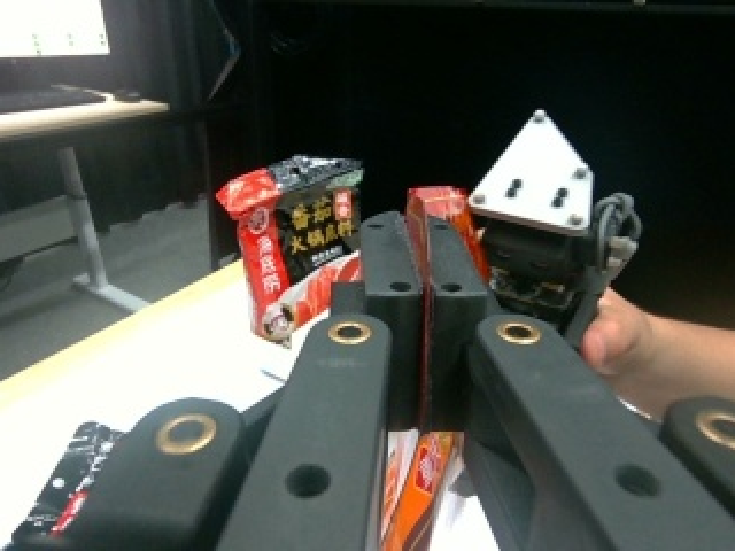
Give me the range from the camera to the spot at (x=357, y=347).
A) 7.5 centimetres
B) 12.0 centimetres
A
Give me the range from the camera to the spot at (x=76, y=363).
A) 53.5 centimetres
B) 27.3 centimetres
A
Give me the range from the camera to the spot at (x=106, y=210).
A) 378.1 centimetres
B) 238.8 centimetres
B
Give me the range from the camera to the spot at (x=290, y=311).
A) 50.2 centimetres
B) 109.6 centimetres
A
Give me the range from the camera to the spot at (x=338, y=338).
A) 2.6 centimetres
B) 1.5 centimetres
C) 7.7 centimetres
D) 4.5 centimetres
C
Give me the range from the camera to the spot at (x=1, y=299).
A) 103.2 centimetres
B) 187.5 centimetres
B
